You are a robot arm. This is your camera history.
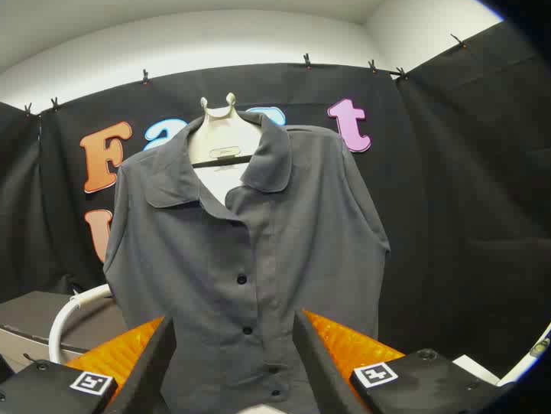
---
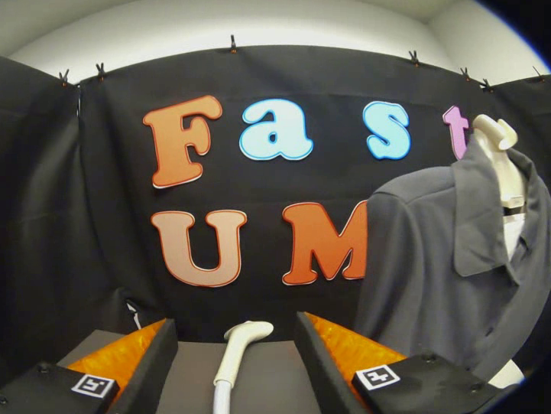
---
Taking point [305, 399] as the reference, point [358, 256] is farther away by 57cm.
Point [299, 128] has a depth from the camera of 85cm.
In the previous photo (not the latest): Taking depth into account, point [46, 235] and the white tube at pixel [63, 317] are 91cm apart.
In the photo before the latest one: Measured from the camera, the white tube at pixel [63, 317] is 34cm away.
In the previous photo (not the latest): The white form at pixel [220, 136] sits 41cm from the camera.
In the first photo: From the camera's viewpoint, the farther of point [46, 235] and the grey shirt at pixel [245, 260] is point [46, 235].
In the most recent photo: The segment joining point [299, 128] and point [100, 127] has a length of 80cm.
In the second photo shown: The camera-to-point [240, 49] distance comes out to 81cm.
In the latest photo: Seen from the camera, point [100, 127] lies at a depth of 80cm.
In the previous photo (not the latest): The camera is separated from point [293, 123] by 104cm.
